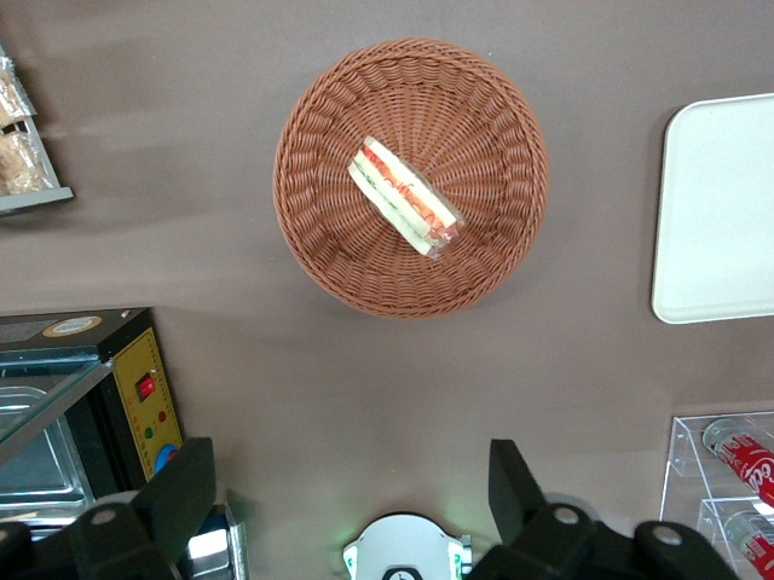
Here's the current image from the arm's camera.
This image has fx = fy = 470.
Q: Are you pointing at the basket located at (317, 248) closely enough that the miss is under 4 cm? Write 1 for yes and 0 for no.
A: 0
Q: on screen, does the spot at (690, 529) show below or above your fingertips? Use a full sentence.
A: The spot at (690, 529) appears below the fingertips in the 2D image.
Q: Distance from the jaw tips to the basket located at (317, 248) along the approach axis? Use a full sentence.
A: For the fingertips to be even with the basket located at (317, 248), the arm must advance 0.392 m.
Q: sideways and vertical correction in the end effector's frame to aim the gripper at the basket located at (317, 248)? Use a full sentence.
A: In gripper coordinates, pointing the fingers straight at the basket located at (317, 248) calls for a shift of 0.070 m left and 0.044 m up.
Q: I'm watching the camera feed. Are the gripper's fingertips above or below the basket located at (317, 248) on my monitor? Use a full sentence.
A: In the camera image, the gripper's fingertips are below the basket located at (317, 248).
